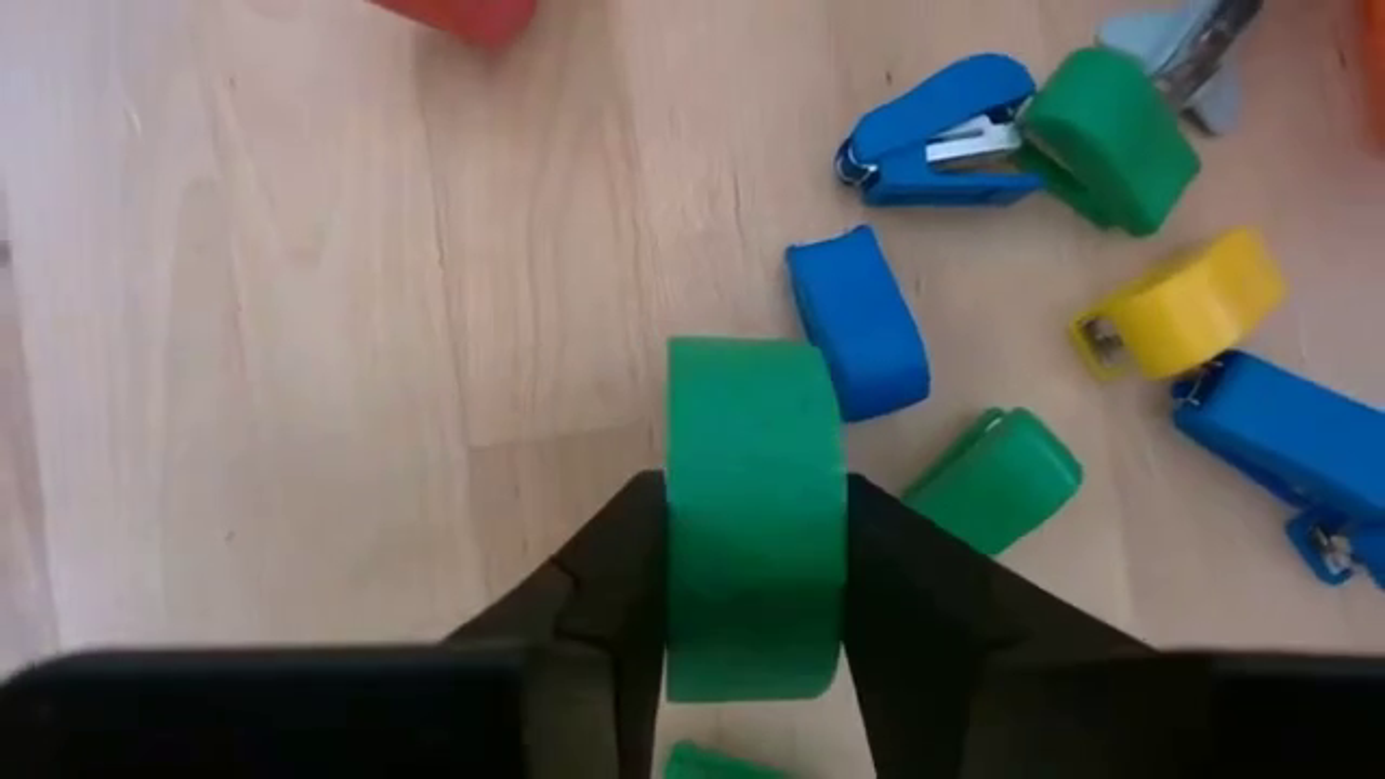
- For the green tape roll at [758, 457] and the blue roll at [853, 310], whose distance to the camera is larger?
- the blue roll
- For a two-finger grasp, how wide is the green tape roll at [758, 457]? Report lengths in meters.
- 0.023 meters
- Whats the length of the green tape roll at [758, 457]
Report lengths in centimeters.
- 5.3 centimeters
